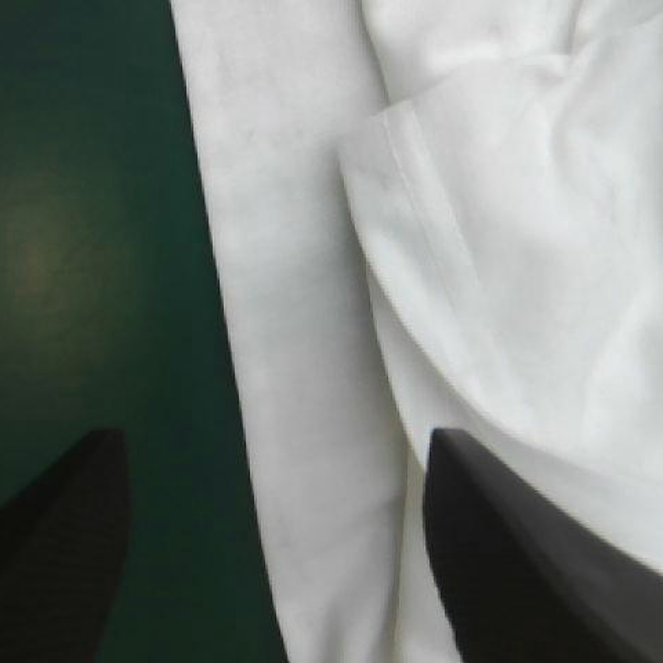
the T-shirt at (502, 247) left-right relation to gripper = right
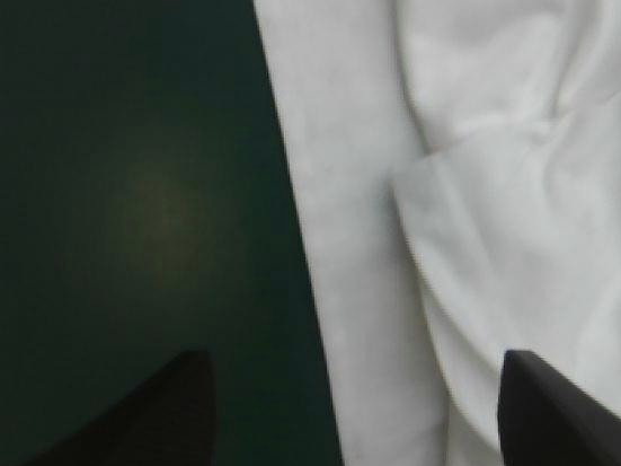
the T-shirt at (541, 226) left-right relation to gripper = right
